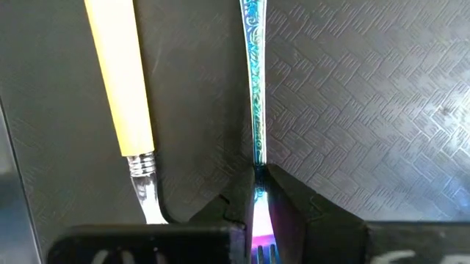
Q: If this image were displayed mirrored, would the orange-handled spoon at pixel (120,80) show up on the left or right half?
A: Right.
Q: Judged from the camera's view, is the sentence 'the orange-handled spoon at pixel (120,80) is not on the gripper's right' false or true?
A: True.
